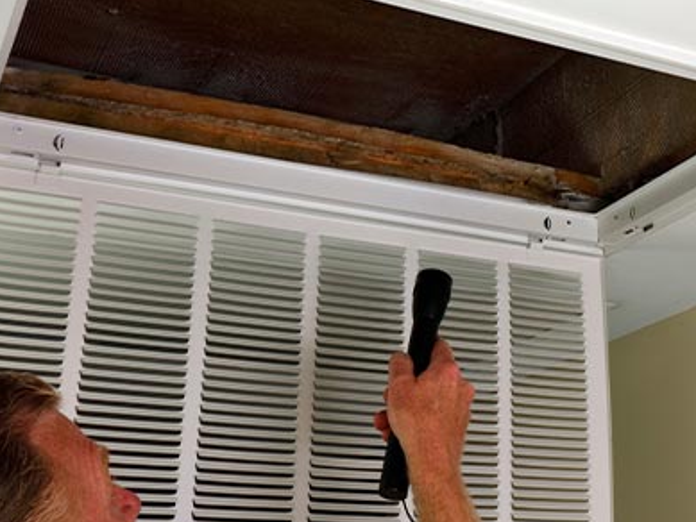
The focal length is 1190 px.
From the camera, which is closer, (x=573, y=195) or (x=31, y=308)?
(x=31, y=308)

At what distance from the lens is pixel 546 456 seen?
55.8 inches

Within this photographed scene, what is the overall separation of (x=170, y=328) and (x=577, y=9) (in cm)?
54

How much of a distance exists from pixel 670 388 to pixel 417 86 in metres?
0.72

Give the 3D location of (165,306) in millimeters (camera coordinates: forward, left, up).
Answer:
(1286, 197, -49)

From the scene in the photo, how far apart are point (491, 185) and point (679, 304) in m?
0.54

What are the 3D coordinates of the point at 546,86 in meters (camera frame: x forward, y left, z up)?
(1.47, -0.25, 0.22)

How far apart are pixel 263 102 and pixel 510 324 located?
1.36 feet

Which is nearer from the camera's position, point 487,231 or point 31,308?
point 31,308

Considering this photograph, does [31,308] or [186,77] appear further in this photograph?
[186,77]

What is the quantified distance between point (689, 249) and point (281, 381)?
2.09 ft

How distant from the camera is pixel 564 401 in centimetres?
144

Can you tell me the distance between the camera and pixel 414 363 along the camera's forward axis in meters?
1.28

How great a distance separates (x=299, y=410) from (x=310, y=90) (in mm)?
411

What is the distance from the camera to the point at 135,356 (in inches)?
49.0

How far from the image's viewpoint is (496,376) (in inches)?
55.3

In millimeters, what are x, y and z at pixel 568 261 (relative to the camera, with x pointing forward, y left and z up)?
(1499, -279, -1)

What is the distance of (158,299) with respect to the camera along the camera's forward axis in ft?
4.19

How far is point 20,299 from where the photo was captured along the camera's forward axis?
1258mm

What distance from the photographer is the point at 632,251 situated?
1610 mm

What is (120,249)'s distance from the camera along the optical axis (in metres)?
1.27
